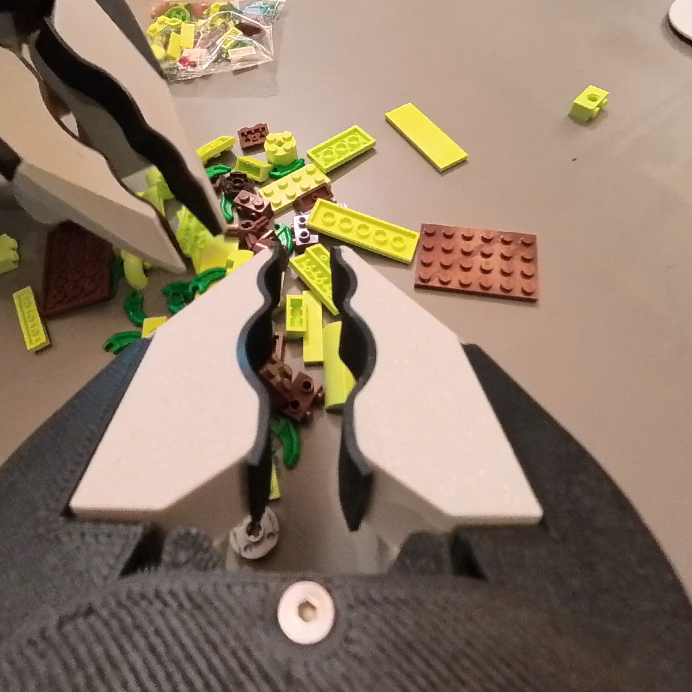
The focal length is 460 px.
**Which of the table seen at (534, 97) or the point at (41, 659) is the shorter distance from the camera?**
The point at (41, 659)

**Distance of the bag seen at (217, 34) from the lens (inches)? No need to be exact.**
About 10 in

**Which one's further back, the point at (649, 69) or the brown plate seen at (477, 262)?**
The point at (649, 69)

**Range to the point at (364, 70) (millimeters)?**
About 253 mm

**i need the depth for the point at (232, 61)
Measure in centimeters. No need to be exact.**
About 25 cm

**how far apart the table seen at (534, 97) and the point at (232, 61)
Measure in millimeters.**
About 169 mm

